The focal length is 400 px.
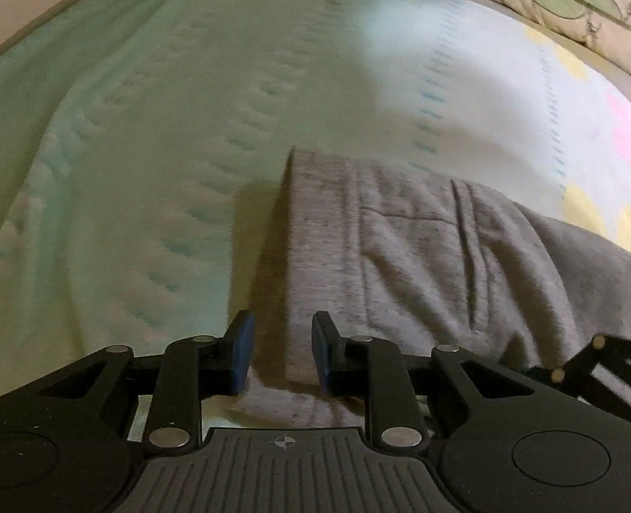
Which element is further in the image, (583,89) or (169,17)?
(583,89)

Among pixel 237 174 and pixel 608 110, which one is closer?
pixel 237 174

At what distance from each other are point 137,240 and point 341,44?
0.930 feet

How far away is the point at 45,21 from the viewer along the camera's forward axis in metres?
0.26

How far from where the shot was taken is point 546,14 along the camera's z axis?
50.7cm

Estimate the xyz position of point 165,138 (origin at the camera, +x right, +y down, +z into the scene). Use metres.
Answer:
(-0.107, -0.084, 0.260)

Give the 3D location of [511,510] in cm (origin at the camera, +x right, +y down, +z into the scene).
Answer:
(2.9, 3.7, 4.3)

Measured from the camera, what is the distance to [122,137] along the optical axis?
0.826 ft

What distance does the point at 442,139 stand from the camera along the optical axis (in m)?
0.31

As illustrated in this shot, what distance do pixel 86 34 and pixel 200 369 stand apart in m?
0.36

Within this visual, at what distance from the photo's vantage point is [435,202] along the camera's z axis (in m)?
0.23

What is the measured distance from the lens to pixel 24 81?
0.24m

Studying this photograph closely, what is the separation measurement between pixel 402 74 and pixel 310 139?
0.14m

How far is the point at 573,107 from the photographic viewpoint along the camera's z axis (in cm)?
40.4

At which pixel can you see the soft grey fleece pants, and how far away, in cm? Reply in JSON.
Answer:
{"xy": [436, 259], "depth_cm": 21.2}

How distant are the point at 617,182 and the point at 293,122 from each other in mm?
370

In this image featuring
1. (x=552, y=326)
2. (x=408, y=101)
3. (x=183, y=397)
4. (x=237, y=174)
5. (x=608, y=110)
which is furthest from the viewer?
(x=608, y=110)

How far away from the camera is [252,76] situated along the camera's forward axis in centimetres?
31.0
